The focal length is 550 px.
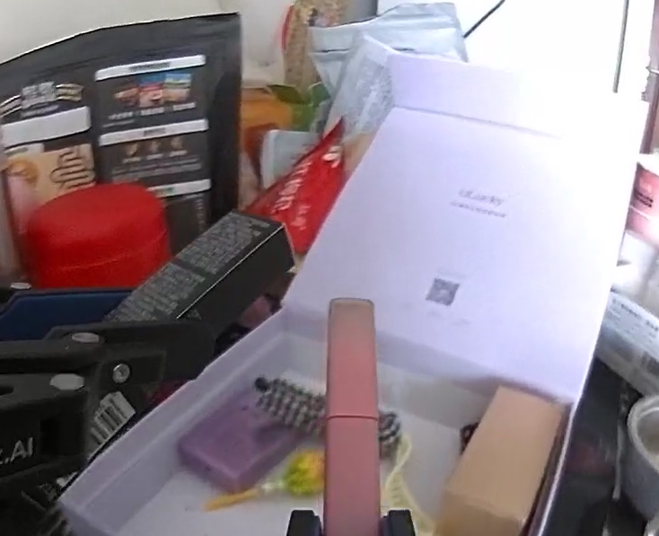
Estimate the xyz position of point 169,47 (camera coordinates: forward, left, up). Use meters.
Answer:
(0.410, 0.127, 0.182)

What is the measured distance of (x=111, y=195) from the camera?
36.7 cm

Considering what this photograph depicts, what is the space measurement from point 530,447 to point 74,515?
0.247 m

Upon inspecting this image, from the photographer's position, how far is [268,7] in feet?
2.653

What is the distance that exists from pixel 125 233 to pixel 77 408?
0.260 meters

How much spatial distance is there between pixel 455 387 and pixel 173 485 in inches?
7.80

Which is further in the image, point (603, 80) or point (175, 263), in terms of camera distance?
point (603, 80)

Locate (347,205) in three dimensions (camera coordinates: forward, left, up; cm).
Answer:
(44.8, -1.4, 5.1)

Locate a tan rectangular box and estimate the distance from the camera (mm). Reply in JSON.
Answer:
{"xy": [502, 478], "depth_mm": 258}

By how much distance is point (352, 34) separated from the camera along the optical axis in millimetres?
630

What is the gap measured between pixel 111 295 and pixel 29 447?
9.2 centimetres

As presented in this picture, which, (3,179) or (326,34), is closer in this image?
(3,179)

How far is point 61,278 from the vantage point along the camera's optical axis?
0.326 meters

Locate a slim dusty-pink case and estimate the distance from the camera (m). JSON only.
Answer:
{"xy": [351, 487], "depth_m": 0.118}

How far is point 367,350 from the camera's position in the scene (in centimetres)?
14.6

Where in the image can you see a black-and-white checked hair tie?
(300,404)

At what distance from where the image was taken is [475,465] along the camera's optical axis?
0.267 meters

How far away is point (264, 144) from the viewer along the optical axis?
620 mm

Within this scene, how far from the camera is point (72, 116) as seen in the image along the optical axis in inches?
15.94

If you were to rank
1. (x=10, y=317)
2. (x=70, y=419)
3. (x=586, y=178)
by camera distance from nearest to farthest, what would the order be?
(x=70, y=419)
(x=10, y=317)
(x=586, y=178)
